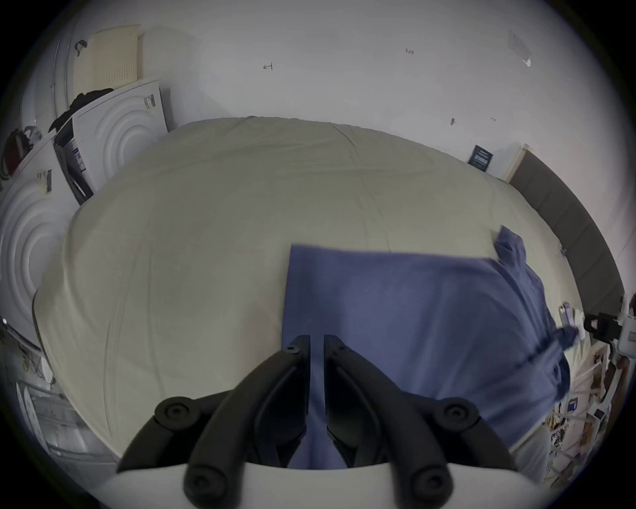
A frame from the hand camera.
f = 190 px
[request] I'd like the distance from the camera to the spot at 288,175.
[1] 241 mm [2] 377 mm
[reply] 2
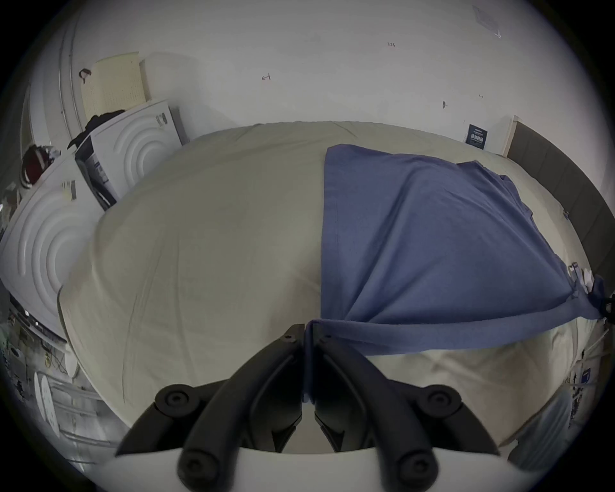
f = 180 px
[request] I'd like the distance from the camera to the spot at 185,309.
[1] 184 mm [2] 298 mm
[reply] 1
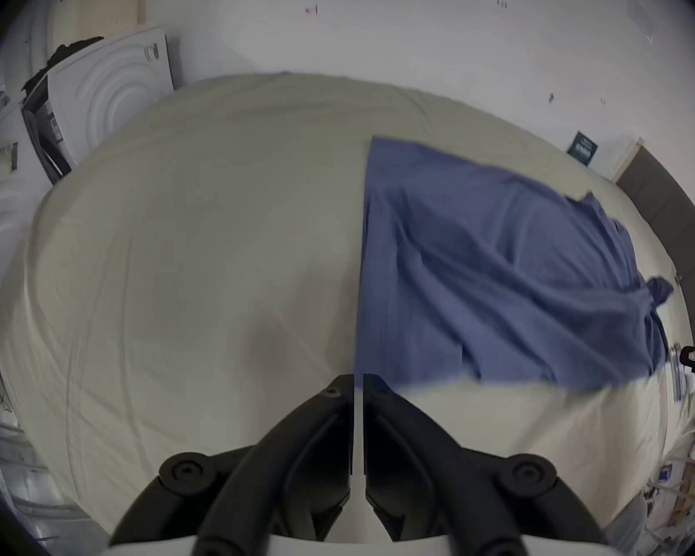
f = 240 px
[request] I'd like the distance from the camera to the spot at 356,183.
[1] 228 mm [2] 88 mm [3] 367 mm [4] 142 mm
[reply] 1
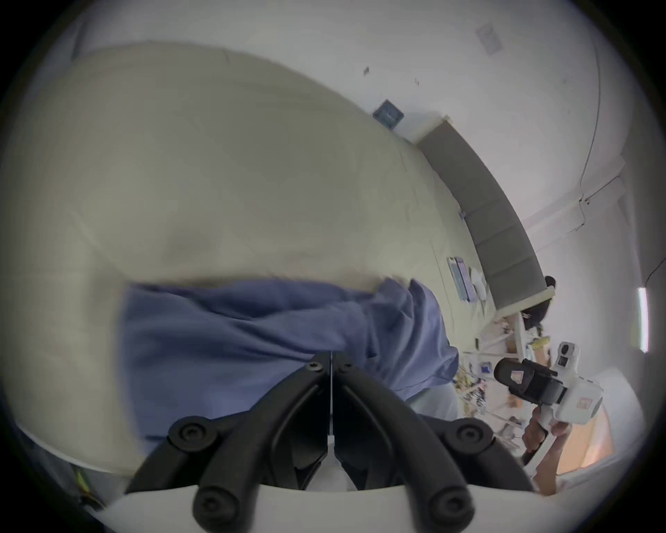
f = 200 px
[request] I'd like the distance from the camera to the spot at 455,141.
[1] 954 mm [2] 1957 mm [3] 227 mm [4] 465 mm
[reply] 1
